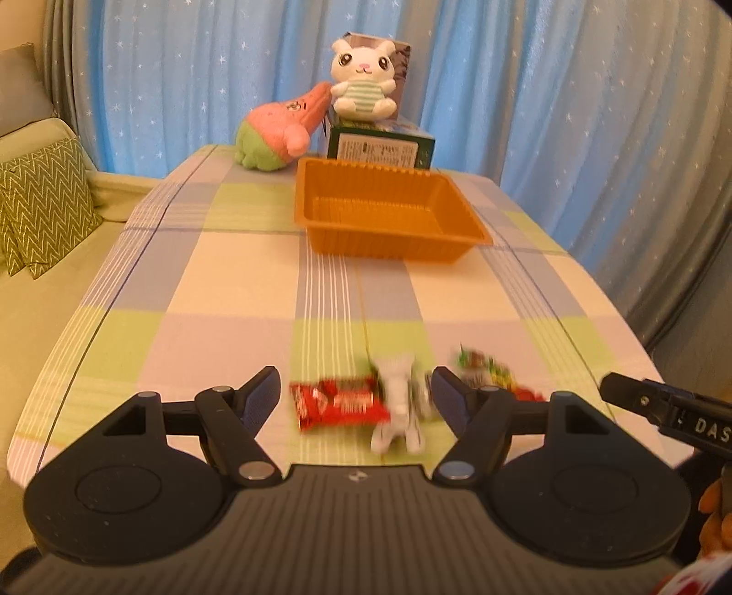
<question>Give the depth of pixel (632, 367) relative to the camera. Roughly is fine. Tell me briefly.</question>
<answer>Maybe 38 centimetres.</answer>
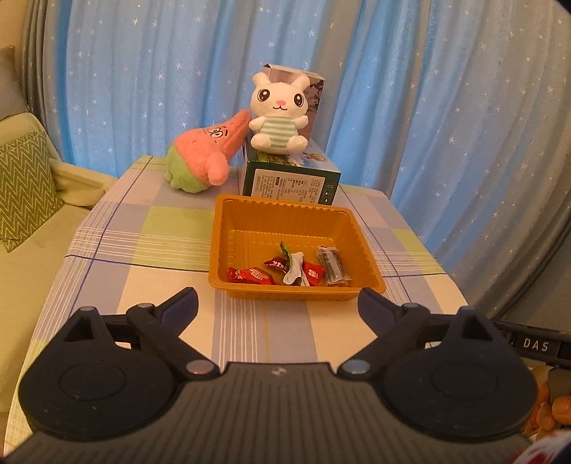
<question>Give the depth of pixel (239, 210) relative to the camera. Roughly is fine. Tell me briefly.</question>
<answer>Maybe 51 centimetres.</answer>
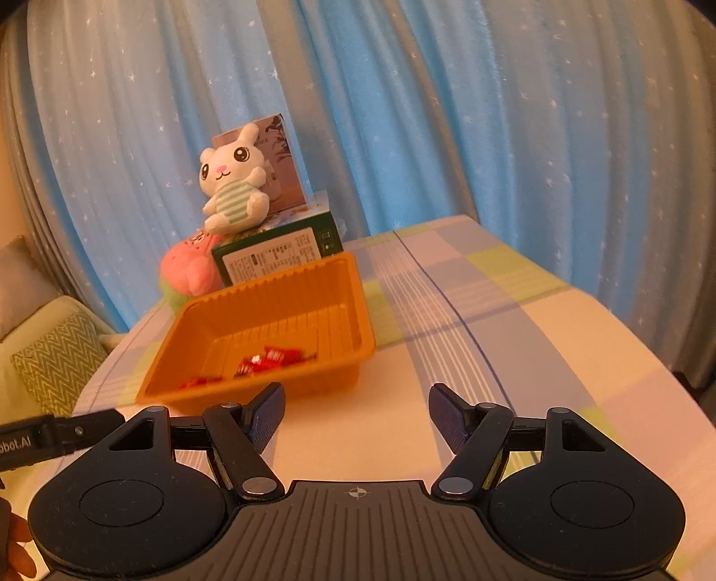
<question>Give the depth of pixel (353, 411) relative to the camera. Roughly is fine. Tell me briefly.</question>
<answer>Maybe 32 centimetres.</answer>
